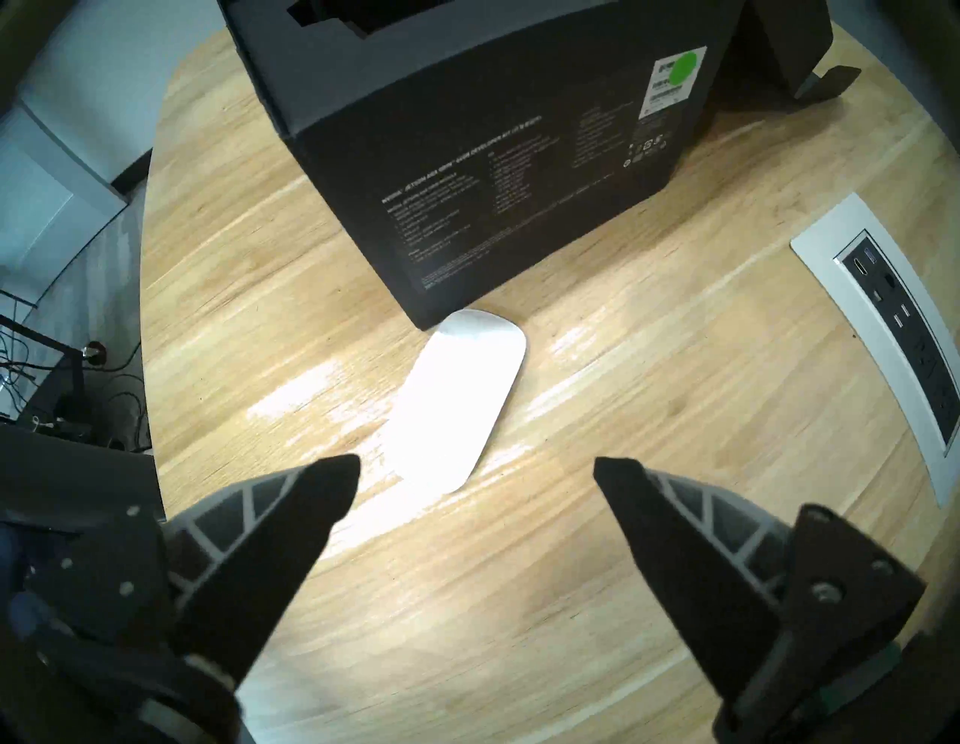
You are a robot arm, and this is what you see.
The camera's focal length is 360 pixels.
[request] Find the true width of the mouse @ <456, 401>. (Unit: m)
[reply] 0.059 m
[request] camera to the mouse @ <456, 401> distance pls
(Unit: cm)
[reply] 20.7 cm
